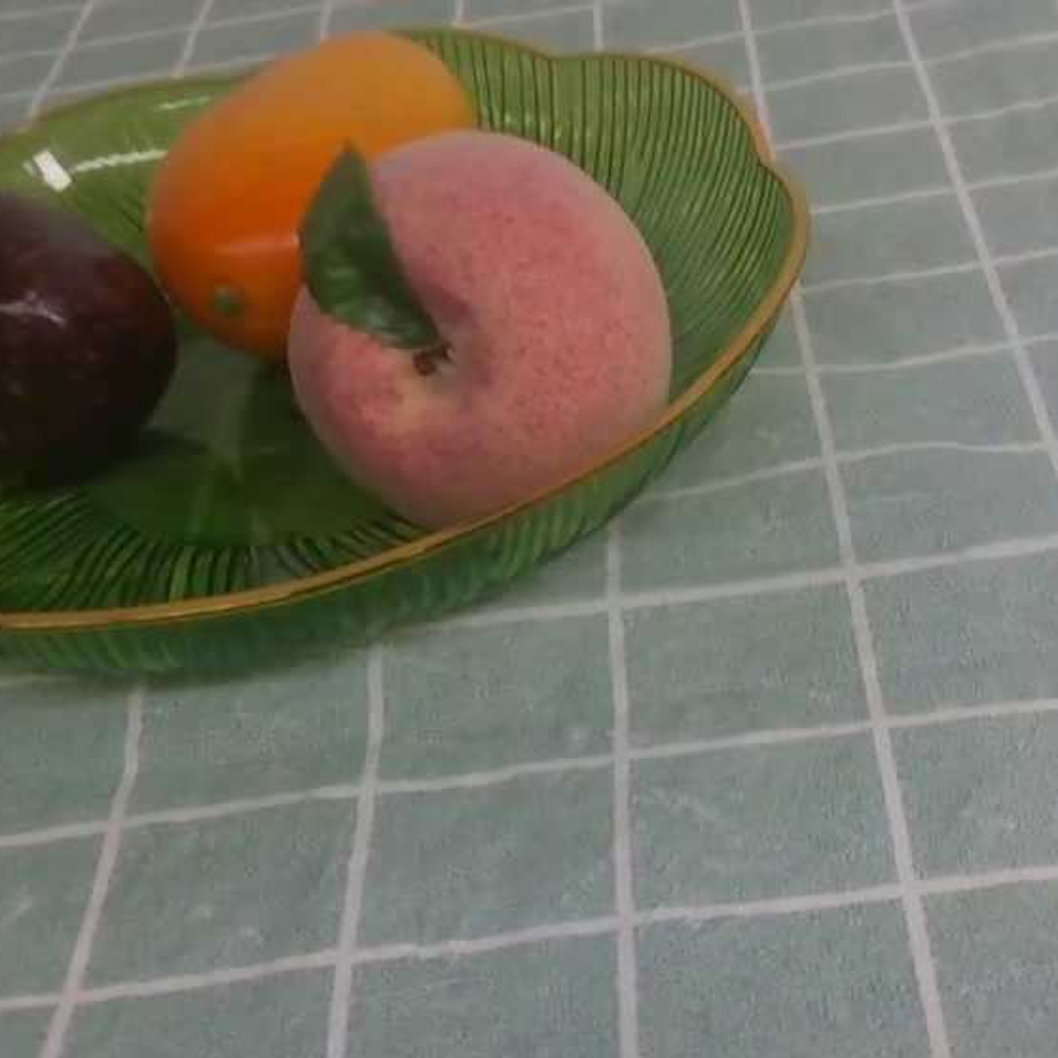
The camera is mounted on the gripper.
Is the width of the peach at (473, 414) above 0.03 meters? yes
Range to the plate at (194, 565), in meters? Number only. 0.373
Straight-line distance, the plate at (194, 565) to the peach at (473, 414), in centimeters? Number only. 8.9
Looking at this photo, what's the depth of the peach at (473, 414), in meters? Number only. 0.320
